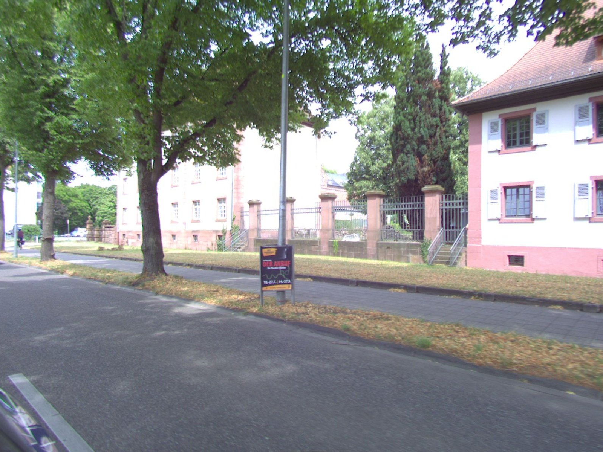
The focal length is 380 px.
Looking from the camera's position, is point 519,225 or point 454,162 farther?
point 454,162

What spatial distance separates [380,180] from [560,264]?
25.7 metres

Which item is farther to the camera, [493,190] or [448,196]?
[448,196]

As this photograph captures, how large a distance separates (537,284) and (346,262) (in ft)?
29.7

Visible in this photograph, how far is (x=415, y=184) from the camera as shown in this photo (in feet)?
62.0

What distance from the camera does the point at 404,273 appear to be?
39.6 feet

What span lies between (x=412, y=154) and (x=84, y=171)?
19.1 metres

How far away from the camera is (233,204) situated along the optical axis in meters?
29.2

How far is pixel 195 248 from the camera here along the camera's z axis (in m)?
32.8

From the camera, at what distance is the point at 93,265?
18937 millimetres

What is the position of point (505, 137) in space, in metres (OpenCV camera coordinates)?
(8.89, -3.73, 16.03)

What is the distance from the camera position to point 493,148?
1613 centimetres

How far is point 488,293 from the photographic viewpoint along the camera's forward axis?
803 cm

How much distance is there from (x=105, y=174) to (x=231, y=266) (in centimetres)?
1346

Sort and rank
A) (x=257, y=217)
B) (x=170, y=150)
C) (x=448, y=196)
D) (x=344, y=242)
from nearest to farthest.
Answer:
(x=170, y=150)
(x=448, y=196)
(x=344, y=242)
(x=257, y=217)

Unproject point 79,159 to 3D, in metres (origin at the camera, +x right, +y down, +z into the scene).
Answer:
(-12.54, -3.63, 21.78)

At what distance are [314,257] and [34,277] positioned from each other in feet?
41.0

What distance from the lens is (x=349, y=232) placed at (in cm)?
2451

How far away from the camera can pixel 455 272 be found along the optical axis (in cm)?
1294

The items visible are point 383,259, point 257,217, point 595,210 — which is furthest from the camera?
point 257,217

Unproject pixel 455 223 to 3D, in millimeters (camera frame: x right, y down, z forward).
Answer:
(7294, -133, 17552)

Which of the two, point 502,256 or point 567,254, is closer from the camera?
point 567,254

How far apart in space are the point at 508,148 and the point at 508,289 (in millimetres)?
9825
